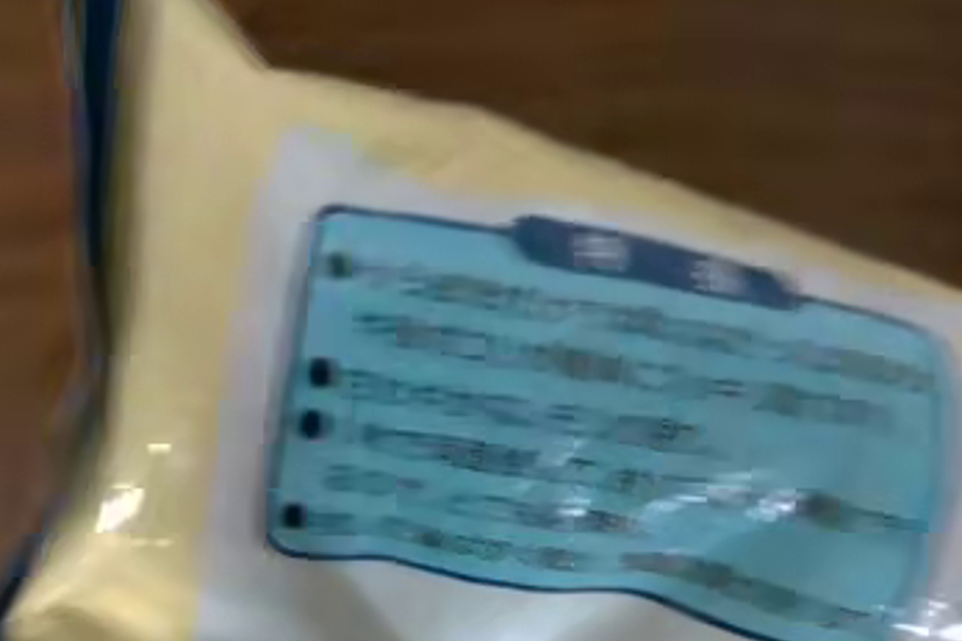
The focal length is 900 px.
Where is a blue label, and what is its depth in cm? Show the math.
Pixel: (591, 420)
Endpoints: (292, 361), (943, 487)
Size in pixels = √((943 - 292)² + (487 - 361)²) = 663 px
Real size ≈ 6.9 cm
Depth = focal length × real size / size in pixels = 900 × 6.9 / 663 = 9.4 cm
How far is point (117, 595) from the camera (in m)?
0.094
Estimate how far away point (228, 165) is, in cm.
9.1
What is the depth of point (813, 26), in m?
0.111
